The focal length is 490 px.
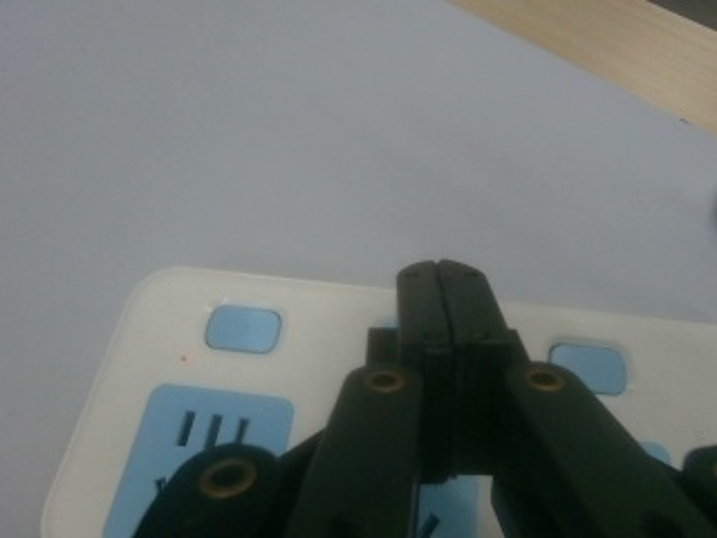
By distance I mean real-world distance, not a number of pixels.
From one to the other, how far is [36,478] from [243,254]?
0.08m

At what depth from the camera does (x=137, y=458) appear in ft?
0.36

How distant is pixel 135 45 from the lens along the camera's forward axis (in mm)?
216

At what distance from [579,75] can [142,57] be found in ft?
0.61

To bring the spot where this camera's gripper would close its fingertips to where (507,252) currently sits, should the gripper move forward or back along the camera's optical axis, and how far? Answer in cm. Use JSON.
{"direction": "forward", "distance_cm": 5.0}

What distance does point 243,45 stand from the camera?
0.21m

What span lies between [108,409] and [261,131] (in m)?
0.12

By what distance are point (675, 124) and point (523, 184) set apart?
0.07 m

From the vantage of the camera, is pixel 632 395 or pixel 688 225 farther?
pixel 688 225

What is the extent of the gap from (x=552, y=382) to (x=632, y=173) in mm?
138

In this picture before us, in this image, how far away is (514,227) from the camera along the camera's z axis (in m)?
0.17

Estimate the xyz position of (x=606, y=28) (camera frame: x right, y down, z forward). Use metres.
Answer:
(0.130, -0.127, 0.246)

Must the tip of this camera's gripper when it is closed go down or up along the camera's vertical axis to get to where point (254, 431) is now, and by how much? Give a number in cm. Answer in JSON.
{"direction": "down", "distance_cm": 2.8}

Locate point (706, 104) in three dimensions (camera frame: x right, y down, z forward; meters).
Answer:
(0.167, -0.079, 0.220)

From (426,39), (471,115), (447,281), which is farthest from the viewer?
(426,39)

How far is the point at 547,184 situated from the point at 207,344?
128 mm

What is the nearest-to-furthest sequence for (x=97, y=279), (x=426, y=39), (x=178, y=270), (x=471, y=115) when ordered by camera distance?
(x=178, y=270) < (x=97, y=279) < (x=471, y=115) < (x=426, y=39)

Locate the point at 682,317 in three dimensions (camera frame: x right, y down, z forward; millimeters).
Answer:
(104, 15, 148)

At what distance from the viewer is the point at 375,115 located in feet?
0.63

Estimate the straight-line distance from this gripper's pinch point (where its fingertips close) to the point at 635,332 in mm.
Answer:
53

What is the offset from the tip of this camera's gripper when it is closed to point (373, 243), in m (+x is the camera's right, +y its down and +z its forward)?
(-0.012, -0.017, 0.054)

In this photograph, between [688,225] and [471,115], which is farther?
[471,115]

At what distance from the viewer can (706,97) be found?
22.2 cm

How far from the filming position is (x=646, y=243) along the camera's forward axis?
0.528 feet

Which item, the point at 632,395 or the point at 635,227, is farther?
the point at 635,227

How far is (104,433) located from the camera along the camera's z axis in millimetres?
112

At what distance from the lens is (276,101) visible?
0.20 metres
